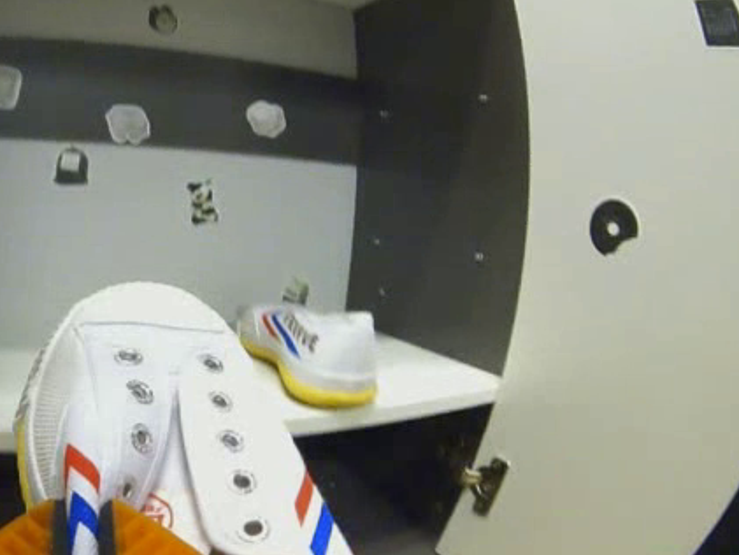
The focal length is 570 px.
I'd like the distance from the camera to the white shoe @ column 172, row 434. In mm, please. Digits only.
154
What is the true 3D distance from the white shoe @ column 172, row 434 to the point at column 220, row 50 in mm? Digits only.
475
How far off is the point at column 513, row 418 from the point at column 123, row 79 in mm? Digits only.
482
